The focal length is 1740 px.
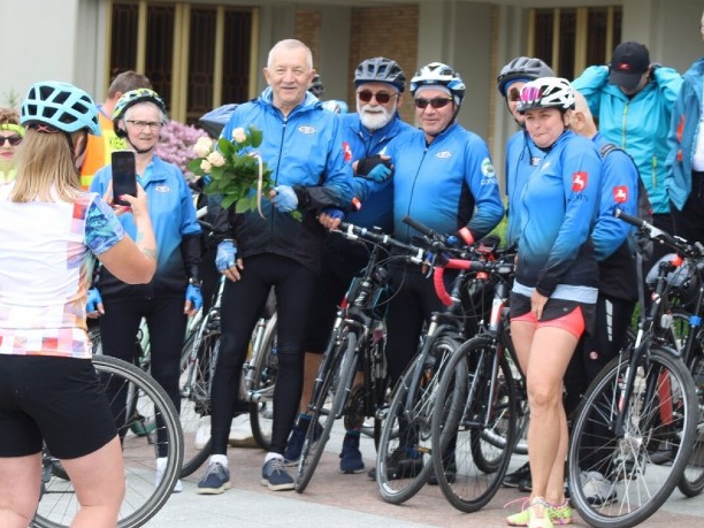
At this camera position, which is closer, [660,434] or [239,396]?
[660,434]

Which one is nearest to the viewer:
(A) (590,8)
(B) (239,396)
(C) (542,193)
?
(C) (542,193)

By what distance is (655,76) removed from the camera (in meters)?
10.3

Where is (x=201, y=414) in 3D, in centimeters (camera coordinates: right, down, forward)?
(-83, 83, 962)

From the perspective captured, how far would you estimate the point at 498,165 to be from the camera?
85.0 feet

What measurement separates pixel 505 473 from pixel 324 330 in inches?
57.1

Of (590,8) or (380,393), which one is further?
(590,8)

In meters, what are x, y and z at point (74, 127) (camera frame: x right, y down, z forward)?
(-0.89, -0.44, 5.56)

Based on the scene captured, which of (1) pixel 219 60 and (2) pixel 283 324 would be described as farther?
(1) pixel 219 60

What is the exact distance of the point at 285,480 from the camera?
8927 mm

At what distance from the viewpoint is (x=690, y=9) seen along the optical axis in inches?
906

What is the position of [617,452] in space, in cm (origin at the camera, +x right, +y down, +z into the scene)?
(127, 90, 830)

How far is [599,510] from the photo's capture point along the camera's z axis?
8210 millimetres

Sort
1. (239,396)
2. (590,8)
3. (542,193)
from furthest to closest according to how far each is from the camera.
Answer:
1. (590,8)
2. (239,396)
3. (542,193)

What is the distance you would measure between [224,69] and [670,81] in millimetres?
19608

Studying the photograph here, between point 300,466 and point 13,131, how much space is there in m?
2.41

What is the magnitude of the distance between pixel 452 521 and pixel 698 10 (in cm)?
1606

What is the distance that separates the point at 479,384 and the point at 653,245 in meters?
1.88

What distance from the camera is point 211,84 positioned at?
29184 millimetres

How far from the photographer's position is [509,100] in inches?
363

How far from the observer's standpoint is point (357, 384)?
30.5ft

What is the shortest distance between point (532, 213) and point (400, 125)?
171 cm

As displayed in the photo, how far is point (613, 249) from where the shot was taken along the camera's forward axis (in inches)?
332
